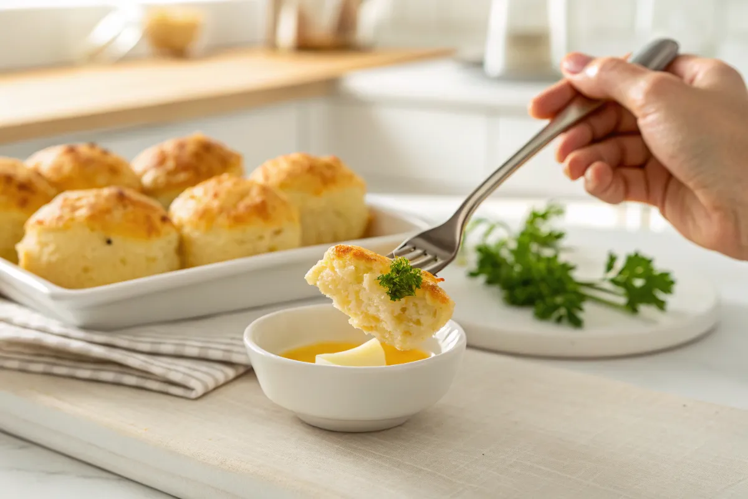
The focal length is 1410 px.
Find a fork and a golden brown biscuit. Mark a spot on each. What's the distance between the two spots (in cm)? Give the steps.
Fork: pixel (454, 229), depth ≈ 78.1 cm
Golden brown biscuit: pixel (98, 238), depth ≈ 77.4 cm
Gap across the image ≈ 19.6 cm
Depth gap = 78.1 - 77.4 = 0.7 cm
Total distance = sqrt(gap across the image^2 + depth gap^2) = sqrt(19.6^2 + 0.7^2) = 19.6 cm
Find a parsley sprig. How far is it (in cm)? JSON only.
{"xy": [554, 274], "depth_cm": 82.0}
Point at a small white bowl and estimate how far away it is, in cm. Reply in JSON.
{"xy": [347, 383], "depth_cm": 64.8}
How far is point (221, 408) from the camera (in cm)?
70.0
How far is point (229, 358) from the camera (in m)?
0.74
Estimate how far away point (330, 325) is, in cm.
72.8
